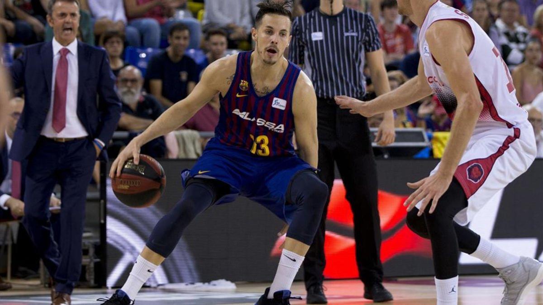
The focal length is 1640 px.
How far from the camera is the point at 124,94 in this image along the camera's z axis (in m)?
16.1

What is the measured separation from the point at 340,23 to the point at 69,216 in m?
2.36

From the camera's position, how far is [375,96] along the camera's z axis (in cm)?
1365

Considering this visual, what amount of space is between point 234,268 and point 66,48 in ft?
9.82

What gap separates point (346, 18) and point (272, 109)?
2.66 metres

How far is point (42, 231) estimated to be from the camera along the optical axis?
39.0 ft

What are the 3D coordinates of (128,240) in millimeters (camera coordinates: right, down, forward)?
(-1170, 720, 13430)

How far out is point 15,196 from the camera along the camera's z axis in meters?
14.4

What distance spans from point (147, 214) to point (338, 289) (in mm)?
1726

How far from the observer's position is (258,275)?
14.1 meters

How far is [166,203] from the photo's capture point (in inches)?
539

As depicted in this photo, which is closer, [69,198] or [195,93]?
[195,93]

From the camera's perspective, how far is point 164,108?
55.8ft

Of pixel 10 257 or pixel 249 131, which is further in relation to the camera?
pixel 10 257

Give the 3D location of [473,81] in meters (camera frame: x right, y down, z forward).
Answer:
(0.90, -0.32, 7.29)

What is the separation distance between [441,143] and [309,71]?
5.18 metres

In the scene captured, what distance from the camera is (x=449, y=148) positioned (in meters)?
7.25

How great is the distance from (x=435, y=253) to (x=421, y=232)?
536 millimetres

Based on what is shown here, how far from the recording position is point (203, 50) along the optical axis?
67.8ft

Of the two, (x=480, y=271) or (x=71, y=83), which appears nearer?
(x=71, y=83)

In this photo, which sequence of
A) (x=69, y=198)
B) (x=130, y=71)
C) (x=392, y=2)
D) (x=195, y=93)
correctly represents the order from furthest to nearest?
(x=392, y=2) > (x=130, y=71) > (x=69, y=198) > (x=195, y=93)

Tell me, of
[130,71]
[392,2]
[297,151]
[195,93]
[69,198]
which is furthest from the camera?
[392,2]

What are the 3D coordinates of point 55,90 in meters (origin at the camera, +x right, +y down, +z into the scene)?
(-1.55, -0.45, 11.77)
